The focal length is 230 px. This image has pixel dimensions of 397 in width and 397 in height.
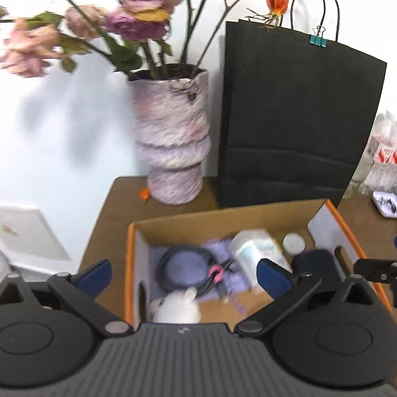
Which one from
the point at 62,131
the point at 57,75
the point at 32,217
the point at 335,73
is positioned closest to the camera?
the point at 335,73

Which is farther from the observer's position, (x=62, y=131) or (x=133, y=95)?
(x=62, y=131)

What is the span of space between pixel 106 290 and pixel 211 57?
0.42m

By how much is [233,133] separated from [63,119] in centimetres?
38.3

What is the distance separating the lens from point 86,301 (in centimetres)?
6.8

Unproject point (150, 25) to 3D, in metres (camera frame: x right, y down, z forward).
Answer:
(-0.041, -0.160, 0.163)

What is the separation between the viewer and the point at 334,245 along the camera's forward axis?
32.5 centimetres

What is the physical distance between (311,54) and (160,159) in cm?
29.0

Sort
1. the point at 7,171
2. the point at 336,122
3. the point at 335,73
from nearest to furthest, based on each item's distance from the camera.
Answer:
the point at 335,73, the point at 336,122, the point at 7,171

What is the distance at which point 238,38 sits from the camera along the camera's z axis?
0.25 m

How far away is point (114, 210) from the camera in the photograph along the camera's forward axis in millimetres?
432

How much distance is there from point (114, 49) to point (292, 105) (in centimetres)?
26.5

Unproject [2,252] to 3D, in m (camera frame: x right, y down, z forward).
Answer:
(-1.121, 0.303, 0.920)

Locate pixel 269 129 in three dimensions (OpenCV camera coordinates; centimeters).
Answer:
(11.3, -10.8, 33.5)

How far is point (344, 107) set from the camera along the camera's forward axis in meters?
0.29

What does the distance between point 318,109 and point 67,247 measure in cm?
92.5

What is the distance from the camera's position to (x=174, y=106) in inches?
11.71

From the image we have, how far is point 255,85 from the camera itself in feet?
0.95

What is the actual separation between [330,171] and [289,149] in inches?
3.83

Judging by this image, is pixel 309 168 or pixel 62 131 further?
pixel 62 131

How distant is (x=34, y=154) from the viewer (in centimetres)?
49.6

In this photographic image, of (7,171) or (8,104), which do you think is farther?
(7,171)

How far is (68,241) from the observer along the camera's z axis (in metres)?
0.76
